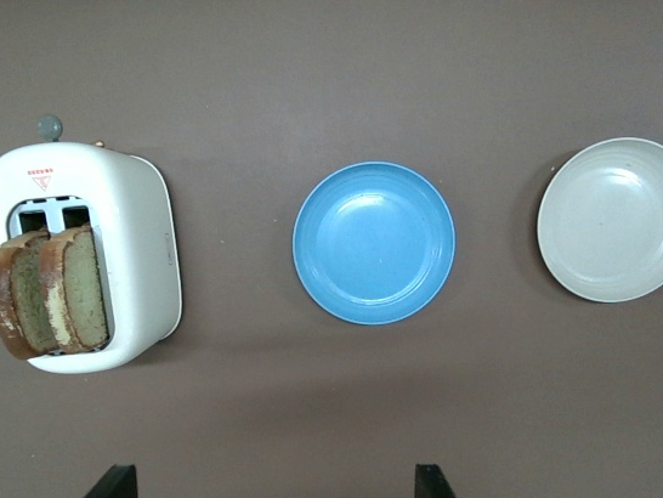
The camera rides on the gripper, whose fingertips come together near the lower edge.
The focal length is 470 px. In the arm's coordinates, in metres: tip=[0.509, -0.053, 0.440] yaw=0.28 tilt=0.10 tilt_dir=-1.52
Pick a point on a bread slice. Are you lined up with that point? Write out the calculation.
Bread slice: at (13, 288)
Where the gripper would land: (307, 281)
Error right in the picture ≈ -0.236 m
Error up in the picture ≈ 0.030 m
Picture right, in the arm's axes = (cos(yaw), sin(yaw)) = (cos(0.28), sin(0.28)) = (0.961, 0.276)
Picture up, in the arm's axes = (-sin(yaw), cos(yaw)) = (-0.276, 0.961)
Move = error right * picture right + error up * picture up = -0.236 * (0.961, 0.276) + 0.030 * (-0.276, 0.961) = (-0.235, -0.036) m
Goal = tip + move = (0.509, -0.053) + (-0.235, -0.036) = (0.274, -0.089) m
Distance to move = sqrt((-0.235)^2 + (-0.036)^2) = 0.238 m
Lined up (within 0.02 m)? 0.238 >= 0.02, so no
